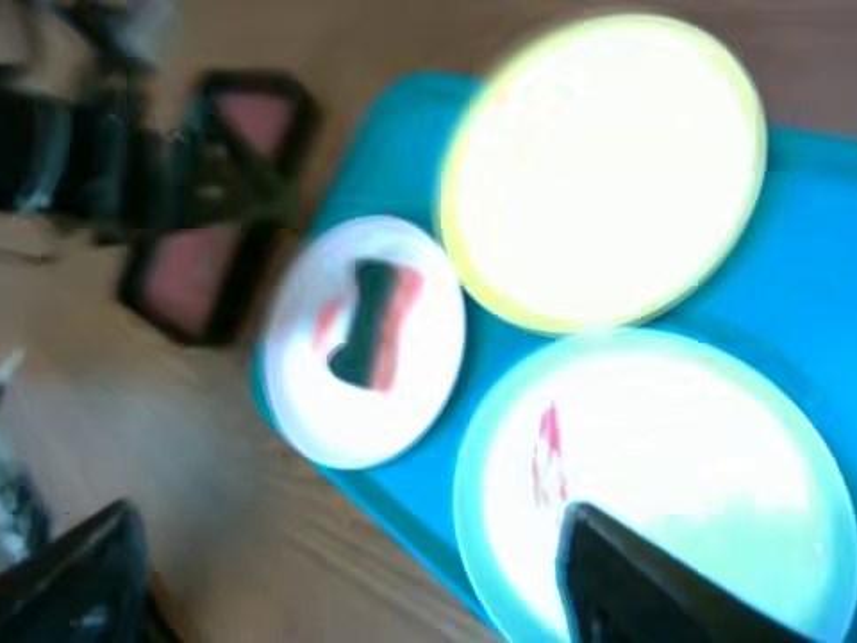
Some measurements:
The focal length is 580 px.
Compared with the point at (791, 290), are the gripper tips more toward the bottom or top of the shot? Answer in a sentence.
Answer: The gripper tips are closer to the bottom edge than the point at (791, 290).
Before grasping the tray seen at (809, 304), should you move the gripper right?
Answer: yes
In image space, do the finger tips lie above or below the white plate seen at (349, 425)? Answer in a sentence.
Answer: In the image, the finger tips are below the white plate seen at (349, 425).
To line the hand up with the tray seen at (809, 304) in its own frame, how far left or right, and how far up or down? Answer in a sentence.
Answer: Aligning the claw with the tray seen at (809, 304) in the tool frame takes 21.6 cm right and 3.5 cm down.
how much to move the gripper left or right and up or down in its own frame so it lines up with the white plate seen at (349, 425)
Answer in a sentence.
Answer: Aligning the claw with the white plate seen at (349, 425) in the gripper's frame takes 0.3 cm left and 17.3 cm down.
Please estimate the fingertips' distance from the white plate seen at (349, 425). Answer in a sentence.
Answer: The white plate seen at (349, 425) lies roughly 32.8 cm from the fingertips.
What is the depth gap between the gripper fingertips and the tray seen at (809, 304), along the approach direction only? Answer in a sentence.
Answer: Projected onto the approach axis, the distance from the fingertips to the tray seen at (809, 304) comes to 17.9 cm.
